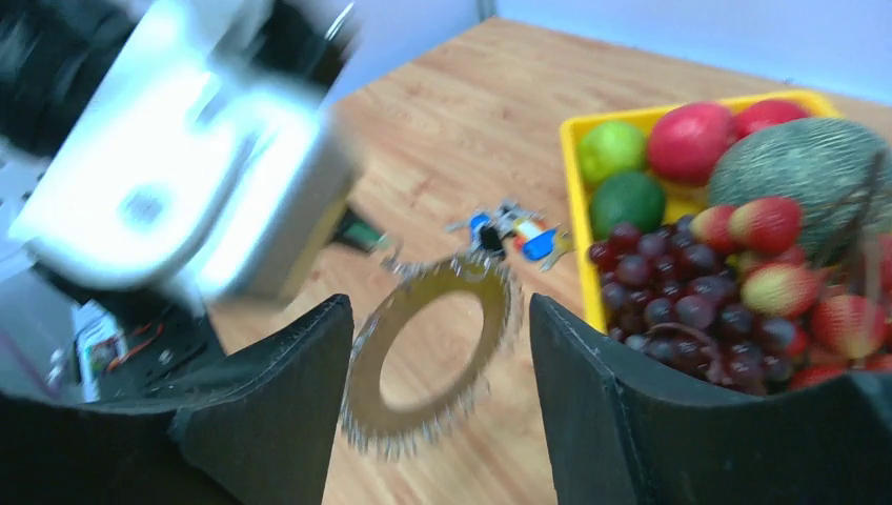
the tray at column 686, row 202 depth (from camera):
43.2 cm
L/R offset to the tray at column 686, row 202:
right 24.1 cm
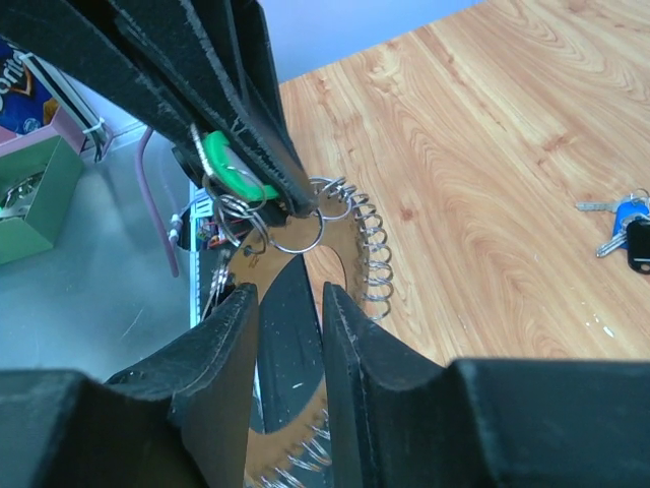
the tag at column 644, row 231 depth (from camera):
34.9 cm
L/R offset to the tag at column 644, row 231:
right 29.1 cm
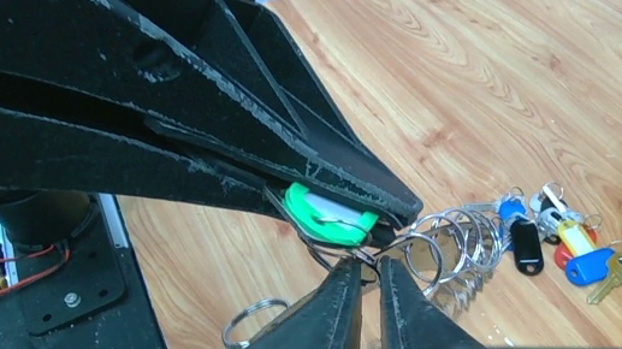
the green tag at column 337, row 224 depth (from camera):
13.4 cm
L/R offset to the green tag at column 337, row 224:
left 0.3 cm
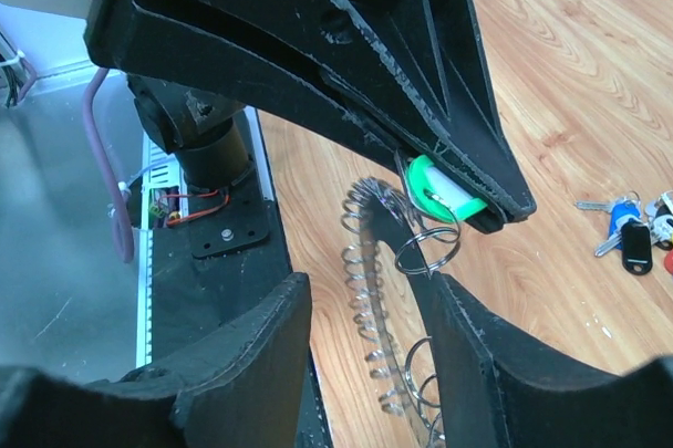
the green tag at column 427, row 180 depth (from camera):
13.1 cm
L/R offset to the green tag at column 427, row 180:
right 2.1 cm
